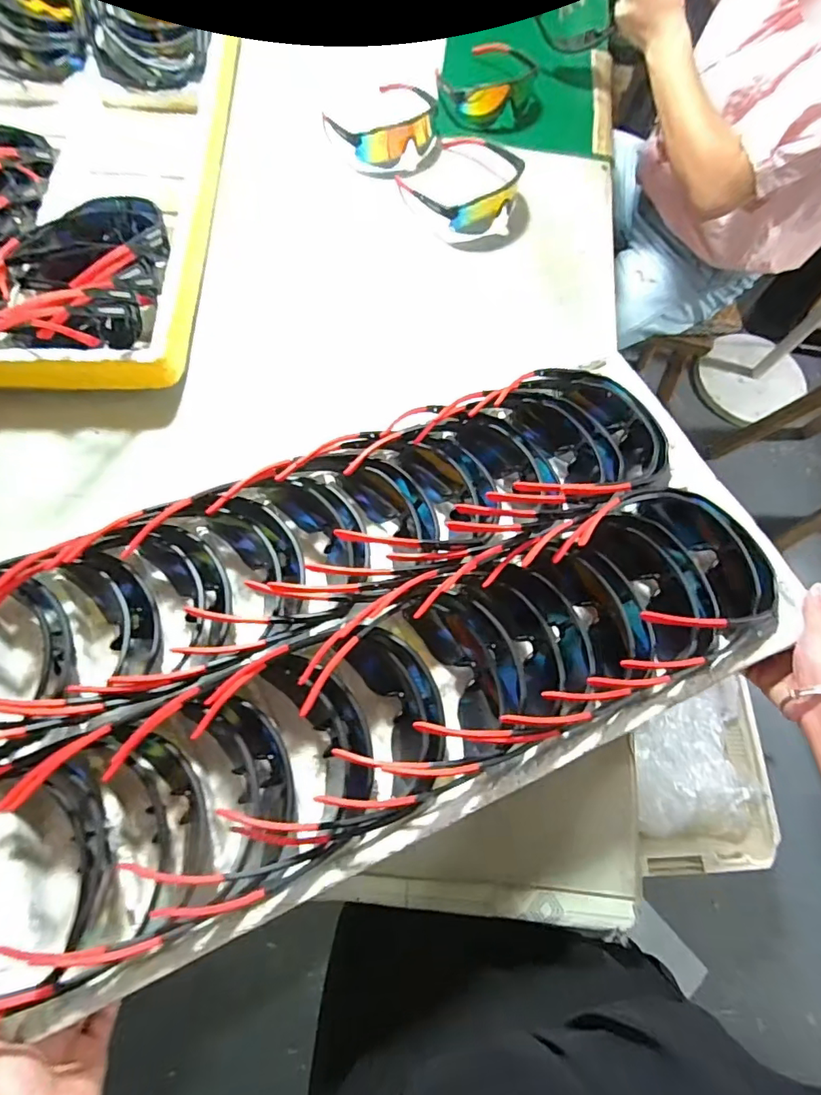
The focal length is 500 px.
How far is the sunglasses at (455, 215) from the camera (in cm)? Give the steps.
Edges: (396, 182), (524, 163)
Physical size: about 18.5 cm
Size in pixels = sqrt((524 - 396)^2 + (182 - 163)^2) = 129 px
Distance from the camera = focal length * physical size / size in pixels = 500 * 18.5 / 129 = 71.7 cm
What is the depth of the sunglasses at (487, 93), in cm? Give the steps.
Edges: (455, 112), (524, 54)
Physical size: about 14.2 cm
Size in pixels = sqrt((524 - 455)^2 + (112 - 54)^2) = 90 px
Distance from the camera = focal length * physical size / size in pixels = 500 * 14.2 / 90 = 78.9 cm
